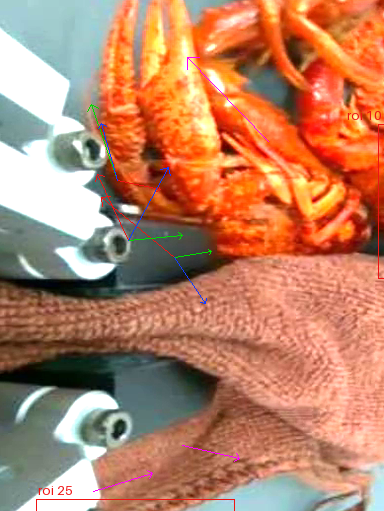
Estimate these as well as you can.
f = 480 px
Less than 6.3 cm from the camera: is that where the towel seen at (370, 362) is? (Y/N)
N.
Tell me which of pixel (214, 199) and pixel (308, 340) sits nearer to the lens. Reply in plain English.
Should be pixel (308, 340).
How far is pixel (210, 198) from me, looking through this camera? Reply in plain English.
14.1 cm from the camera.
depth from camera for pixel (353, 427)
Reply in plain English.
Close to 13.2 cm.
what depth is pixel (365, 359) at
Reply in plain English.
12.7 cm from the camera.
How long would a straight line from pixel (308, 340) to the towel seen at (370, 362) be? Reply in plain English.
The distance is about 1.9 cm.
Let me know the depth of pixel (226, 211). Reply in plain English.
The depth is 14.3 cm.
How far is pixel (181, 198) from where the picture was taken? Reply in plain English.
14.1 cm or so.
